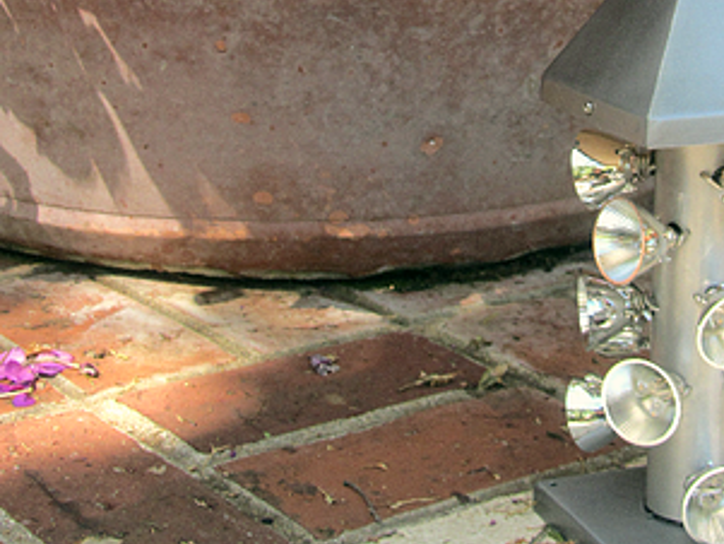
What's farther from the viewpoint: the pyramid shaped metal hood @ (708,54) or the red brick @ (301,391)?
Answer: The red brick.
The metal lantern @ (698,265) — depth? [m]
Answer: 1.114 meters.
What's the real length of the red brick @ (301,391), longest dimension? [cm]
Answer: 21.5 centimeters.
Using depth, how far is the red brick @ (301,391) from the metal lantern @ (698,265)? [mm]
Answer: 327 millimeters.
